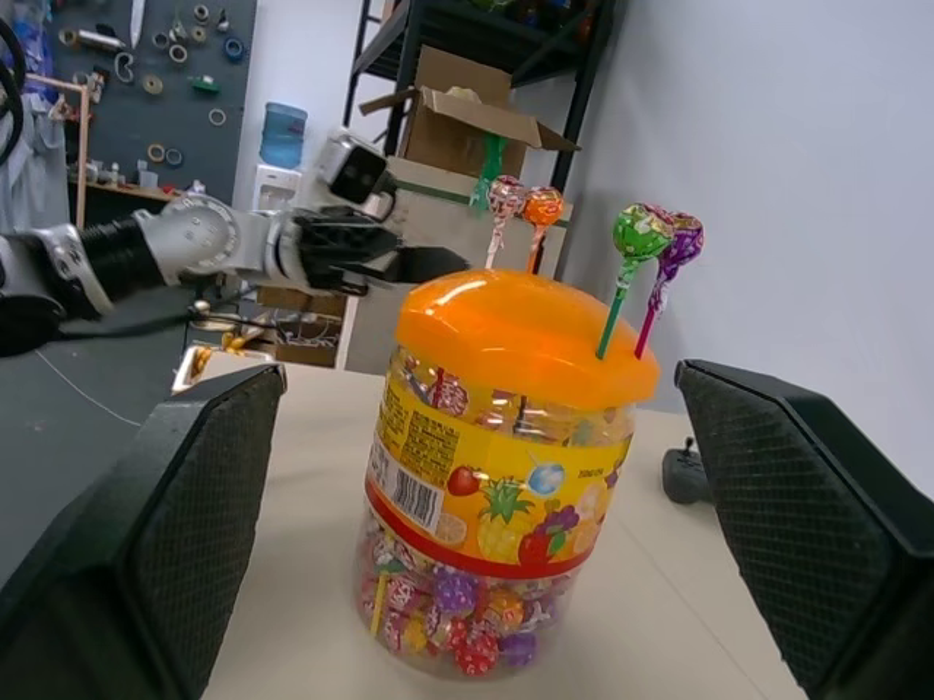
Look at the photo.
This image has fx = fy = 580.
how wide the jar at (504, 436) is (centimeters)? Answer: About 13.8 centimeters
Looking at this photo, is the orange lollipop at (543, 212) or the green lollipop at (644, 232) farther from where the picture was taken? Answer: The orange lollipop
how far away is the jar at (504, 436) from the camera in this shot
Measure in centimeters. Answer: About 28.5 centimeters
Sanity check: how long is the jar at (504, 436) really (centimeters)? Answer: About 23.7 centimeters
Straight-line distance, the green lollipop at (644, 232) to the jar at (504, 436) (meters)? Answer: About 0.119 meters
